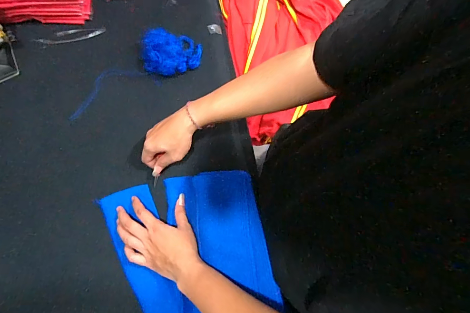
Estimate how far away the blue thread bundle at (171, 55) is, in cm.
62.3
